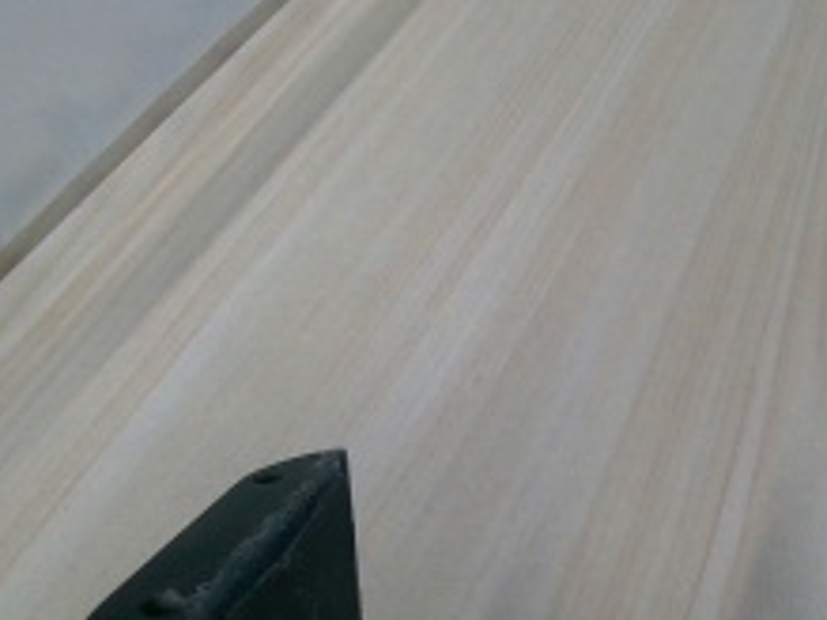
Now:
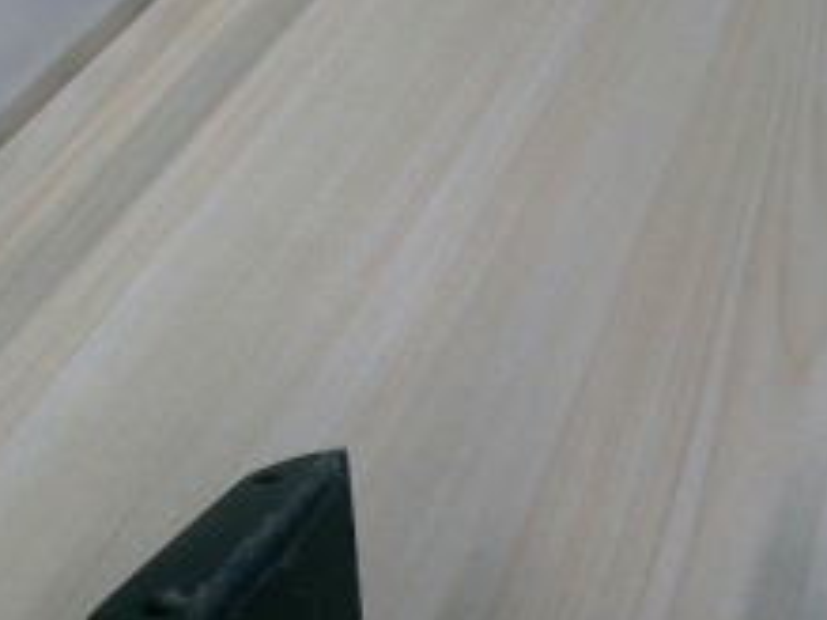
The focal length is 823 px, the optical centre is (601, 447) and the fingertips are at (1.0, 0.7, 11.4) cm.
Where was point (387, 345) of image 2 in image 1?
[449, 371]
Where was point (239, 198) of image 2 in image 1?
[315, 232]
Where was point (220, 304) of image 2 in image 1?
[297, 330]
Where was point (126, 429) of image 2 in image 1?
[211, 443]
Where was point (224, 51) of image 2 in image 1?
[301, 95]
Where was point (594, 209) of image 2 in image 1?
[644, 245]
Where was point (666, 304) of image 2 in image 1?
[712, 335]
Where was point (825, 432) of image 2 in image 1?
out of view
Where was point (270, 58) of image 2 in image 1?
[342, 102]
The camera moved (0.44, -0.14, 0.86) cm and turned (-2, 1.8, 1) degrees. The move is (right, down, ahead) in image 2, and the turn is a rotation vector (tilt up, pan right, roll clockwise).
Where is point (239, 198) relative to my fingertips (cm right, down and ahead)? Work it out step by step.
Same point in image 1: (315, 232)
Lens distortion: small
Without the rotation = (315, 232) rotated by (2, -1.8, -1) degrees = (279, 204)
Shift in x = 279 - 239 = 40 px
Pixels from centre = 279 - 601 = -322 px
Depth = (focal length * move right - pixels from centre * move ahead) / shift = (823 * 0.44 - (-322) * 0.86) / 40 = (362.12 - (-276.92)) / 40 = 639.04 / 40 = 16.0 cm
Right of the camera = (x - centre x) * depth / focal length = (239 - 601) * 16.0 / 823 = -7.0 cm
Down from the camera = (y - centre y) * depth / focal length = (198 - 447) * 16.0 / 823 = -4.8 cm
From the fingertips = (right, down, depth) - fingertips = (-7.0, -4.8, 16.0) - (1.0, 0.7, 11.4) = (-8.0, -5.5, 4.6) cm
Between the fingers? no
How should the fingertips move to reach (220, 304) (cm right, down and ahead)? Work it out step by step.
Same point in image 1: (297, 330)
Lens distortion: small
Without the rotation = (297, 330) rotated by (2, -1.8, -1) degrees = (263, 305)
Shift in x = 263 - 220 = 43 px
Pixels from centre = 263 - 601 = -338 px
Depth = (focal length * move right - pixels from centre * move ahead) / shift = (823 * 0.44 - (-338) * 0.86) / 43 = (362.12 - (-290.68)) / 43 = 652.8 / 43 = 15.2 cm
Right of the camera = (x - centre x) * depth / focal length = (220 - 601) * 15.2 / 823 = -7.0 cm
Down from the camera = (y - centre y) * depth / focal length = (304 - 447) * 15.2 / 823 = -2.6 cm
From the fingertips = (right, down, depth) - fingertips = (-7.0, -2.6, 15.2) - (1.0, 0.7, 11.4) = (-8.0, -3.3, 3.8) cm
Between the fingers? no
